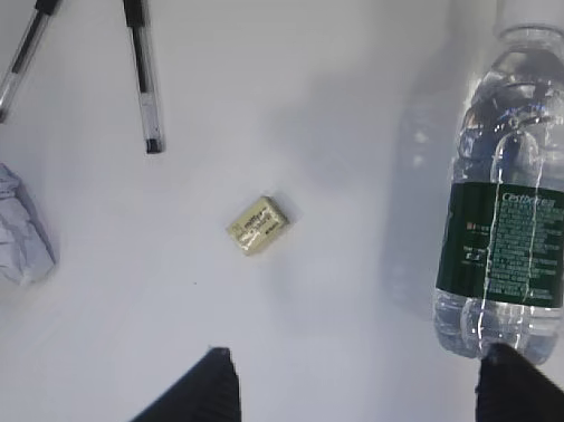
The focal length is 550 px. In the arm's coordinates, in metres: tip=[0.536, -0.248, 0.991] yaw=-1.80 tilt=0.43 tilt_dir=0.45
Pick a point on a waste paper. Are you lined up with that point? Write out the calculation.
Waste paper: at (20, 228)
Spot straight below the gripper: (435, 269)
Gap right in the picture ~ -0.275 m
Gap up in the picture ~ 0.014 m
Picture right, in the arm's axes = (cos(yaw), sin(yaw)) = (cos(-1.80), sin(-1.80)) = (-0.227, -0.974)
Picture up, in the arm's axes = (-sin(yaw), cos(yaw)) = (0.974, -0.227)
Move = gap right * picture right + gap up * picture up = -0.275 * (-0.227, -0.974) + 0.014 * (0.974, -0.227) = (0.076, 0.265) m
Goal = tip + move = (0.536, -0.248) + (0.076, 0.265) = (0.612, 0.017) m
Distance to move = sqrt(0.076**2 + 0.265**2) = 0.276 m
Lined up (within 0.02 m)? 0.276 >= 0.02, so no
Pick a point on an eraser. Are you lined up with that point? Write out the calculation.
Eraser: at (259, 226)
Spot straight below the gripper: (435, 269)
Gap right in the picture ~ -0.109 m
Gap up in the picture ~ 0.018 m
Picture right, in the arm's axes = (cos(yaw), sin(yaw)) = (cos(-1.80), sin(-1.80)) = (-0.227, -0.974)
Picture up, in the arm's axes = (-sin(yaw), cos(yaw)) = (0.974, -0.227)
Move = gap right * picture right + gap up * picture up = -0.109 * (-0.227, -0.974) + 0.018 * (0.974, -0.227) = (0.042, 0.102) m
Goal = tip + move = (0.536, -0.248) + (0.042, 0.102) = (0.578, -0.146) m
Distance to move = sqrt(0.042**2 + 0.102**2) = 0.110 m
Lined up (within 0.02 m)? 0.110 >= 0.02, so no
